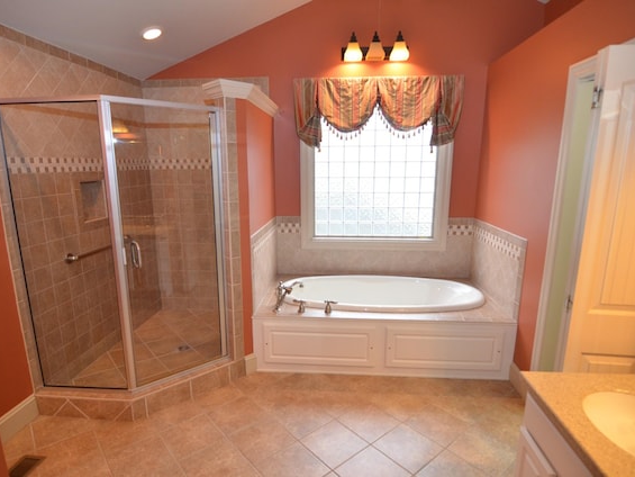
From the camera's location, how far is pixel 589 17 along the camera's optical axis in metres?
2.01

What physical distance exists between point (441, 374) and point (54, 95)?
3.55m

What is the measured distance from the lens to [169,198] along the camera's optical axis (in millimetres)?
3613

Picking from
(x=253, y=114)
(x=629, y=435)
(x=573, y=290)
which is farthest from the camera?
(x=253, y=114)

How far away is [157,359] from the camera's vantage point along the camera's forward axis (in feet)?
9.26

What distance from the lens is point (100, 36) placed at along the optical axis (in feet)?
8.54

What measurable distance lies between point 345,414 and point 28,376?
2.08 meters

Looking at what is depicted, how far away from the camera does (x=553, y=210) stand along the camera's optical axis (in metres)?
2.30

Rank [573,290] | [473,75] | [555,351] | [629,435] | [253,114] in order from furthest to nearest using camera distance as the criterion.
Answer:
[473,75], [253,114], [555,351], [573,290], [629,435]

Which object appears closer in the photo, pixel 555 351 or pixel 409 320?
pixel 555 351

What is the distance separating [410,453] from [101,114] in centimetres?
270

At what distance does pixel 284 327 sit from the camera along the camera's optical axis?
2.88 m

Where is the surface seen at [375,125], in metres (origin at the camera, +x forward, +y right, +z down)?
(3.58, 0.58, -1.12)

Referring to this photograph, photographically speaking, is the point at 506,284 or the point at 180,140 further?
the point at 180,140

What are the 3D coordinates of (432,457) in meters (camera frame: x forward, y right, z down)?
(2.08, 0.66, 1.25)

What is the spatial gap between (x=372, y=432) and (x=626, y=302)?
1.54m

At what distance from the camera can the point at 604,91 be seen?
5.43 feet

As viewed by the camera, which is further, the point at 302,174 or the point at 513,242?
the point at 302,174

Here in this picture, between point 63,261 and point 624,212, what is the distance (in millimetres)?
3375

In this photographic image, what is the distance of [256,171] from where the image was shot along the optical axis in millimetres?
2963

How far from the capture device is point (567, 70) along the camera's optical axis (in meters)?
2.19

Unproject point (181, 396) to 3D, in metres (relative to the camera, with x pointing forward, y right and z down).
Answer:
(2.55, -0.97, 1.12)

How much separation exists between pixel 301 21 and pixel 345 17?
1.33 feet
